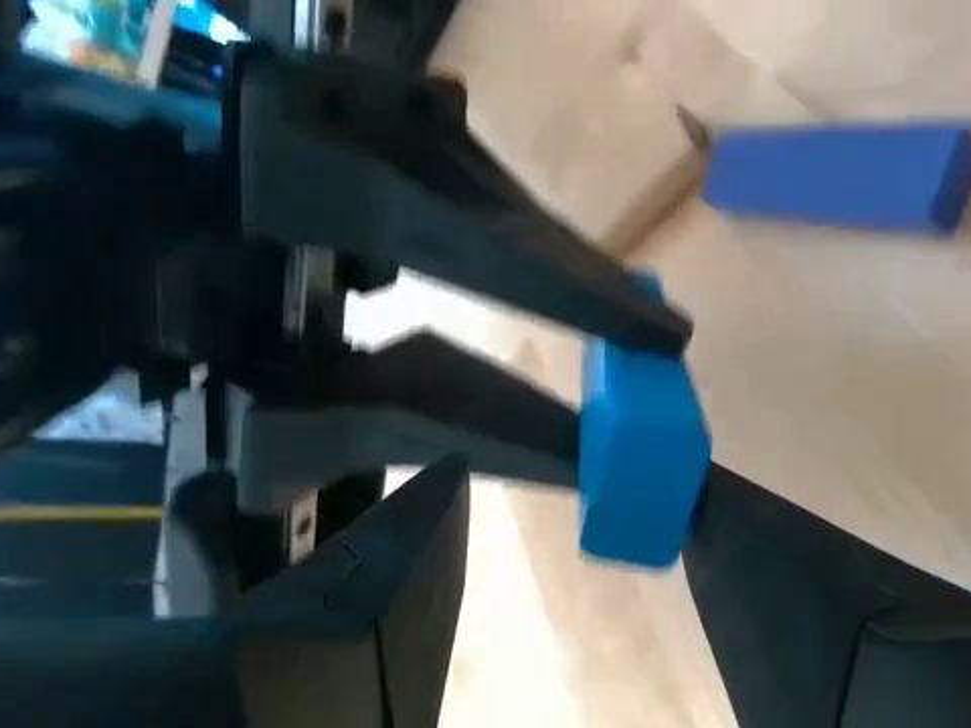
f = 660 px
1. find the forward offset of the blue block at x=848, y=174 from the fingertips along the gripper's axis
[1] 32.4 cm
[2] 8.4 cm
[3] 16.5 cm
[4] 63.3 cm
2
2. Lining up with the blue block at x=848, y=174 — what's the left/right and up/down move for the gripper?
[1] 7.6 cm left, 4.5 cm down
[2] 7.6 cm right, 4.5 cm up
[3] 7.6 cm left, 4.5 cm up
[4] 7.6 cm right, 4.5 cm down
2
